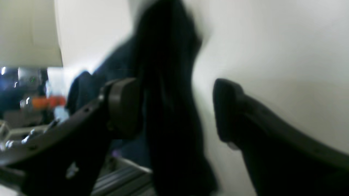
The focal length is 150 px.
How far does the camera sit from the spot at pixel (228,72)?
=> About 13.4 centimetres.
